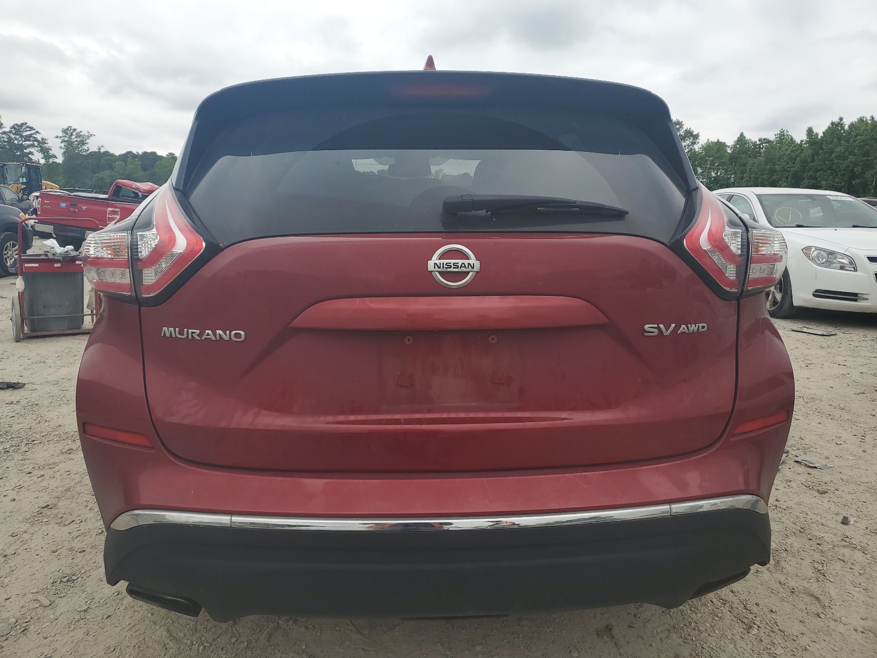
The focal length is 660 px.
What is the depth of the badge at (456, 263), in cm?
138.8
